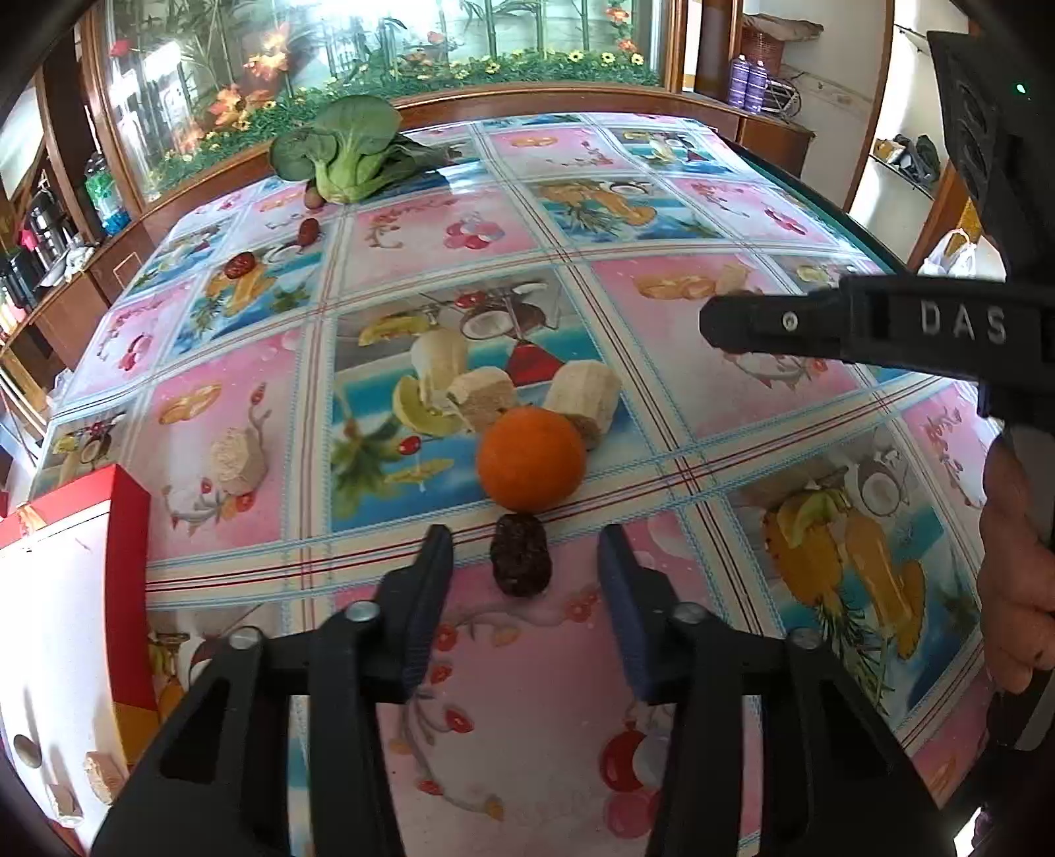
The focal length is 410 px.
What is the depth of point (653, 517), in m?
0.14
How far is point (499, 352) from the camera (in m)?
0.18
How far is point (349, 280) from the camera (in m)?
0.22
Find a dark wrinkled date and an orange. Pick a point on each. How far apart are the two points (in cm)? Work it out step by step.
Dark wrinkled date: pixel (521, 554), depth ≈ 11.6 cm
Orange: pixel (531, 459), depth ≈ 11.9 cm
Gap across the image ≈ 2.8 cm
Depth gap = 11.9 - 11.6 = 0.3 cm
Total distance = √(gap across the image² + depth gap²) = √(2.8² + 0.3²) = 2.8 cm
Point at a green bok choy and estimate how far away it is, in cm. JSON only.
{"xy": [350, 155], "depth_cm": 26.6}
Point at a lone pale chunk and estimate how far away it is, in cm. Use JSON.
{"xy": [235, 459], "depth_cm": 13.4}
